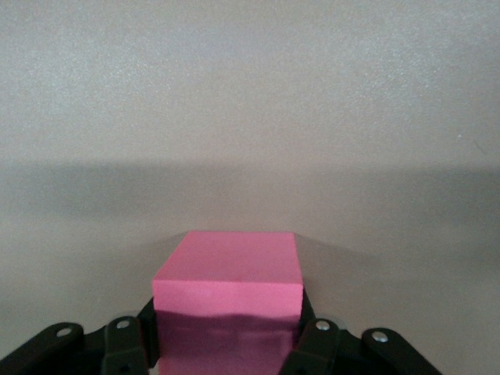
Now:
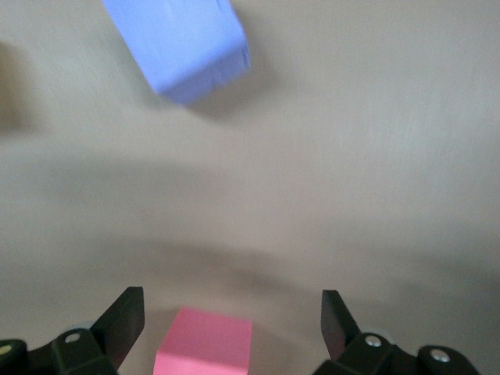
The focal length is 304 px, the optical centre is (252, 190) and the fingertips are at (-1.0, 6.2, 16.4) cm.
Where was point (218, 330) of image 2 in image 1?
[245, 250]
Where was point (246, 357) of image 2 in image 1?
[295, 270]
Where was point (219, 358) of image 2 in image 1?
[253, 274]
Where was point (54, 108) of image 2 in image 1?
out of view
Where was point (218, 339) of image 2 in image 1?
[246, 258]
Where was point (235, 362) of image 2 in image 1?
[280, 277]
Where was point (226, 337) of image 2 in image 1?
[259, 255]
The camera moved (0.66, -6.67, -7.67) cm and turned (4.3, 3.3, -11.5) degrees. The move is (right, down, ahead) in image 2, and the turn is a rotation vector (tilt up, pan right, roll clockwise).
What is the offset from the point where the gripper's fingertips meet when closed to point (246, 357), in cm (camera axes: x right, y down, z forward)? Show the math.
Match in image 1: (295, 270)
Lens distortion: small
With the camera's turn undone = (295, 270) rotated by (-4.3, -3.3, 11.5) degrees = (259, 300)
Disparity in y = 300 - 357 = -57 px
Pixels from centre = 300 - 190 = 110 px
Depth = (focal length * move down - pixels from centre * move ahead) / disparity = (304 * (-6.67) - 110 * (-7.67)) / (-57) = (-2027.68 - (-843.7)) / (-57) = -1183.98 / (-57) = 20.8 cm
Right of the camera = (x - centre x) * depth / focal length = (246 - 252) * 20.8 / 304 = -0.4 cm
Down from the camera = (y - centre y) * depth / focal length = (357 - 190) * 20.8 / 304 = 11.4 cm
Offset = (right, down, depth) - fingertips = (-0.4, 11.4, 20.8) - (-1.0, 6.2, 16.4) = (0.6, 5.2, 4.4) cm
Would the fingertips close on that exact spot? no
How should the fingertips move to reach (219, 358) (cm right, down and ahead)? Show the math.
Match in image 1: (253, 274)
Lens distortion: small
With the camera's turn undone = (253, 274) rotated by (-4.3, -3.3, 11.5) degrees = (216, 296)
Disparity in y = 296 - 358 = -62 px
Pixels from centre = 296 - 190 = 106 px
Depth = (focal length * move down - pixels from centre * move ahead) / disparity = (304 * (-6.67) - 106 * (-7.67)) / (-62) = (-2027.68 - (-813.02)) / (-62) = -1214.66 / (-62) = 19.6 cm
Right of the camera = (x - centre x) * depth / focal length = (219 - 252) * 19.6 / 304 = -2.1 cm
Down from the camera = (y - centre y) * depth / focal length = (358 - 190) * 19.6 / 304 = 10.8 cm
Offset = (right, down, depth) - fingertips = (-2.1, 10.8, 19.6) - (-1.0, 6.2, 16.4) = (-1.1, 4.6, 3.2) cm
Would the fingertips close on that exact spot? no
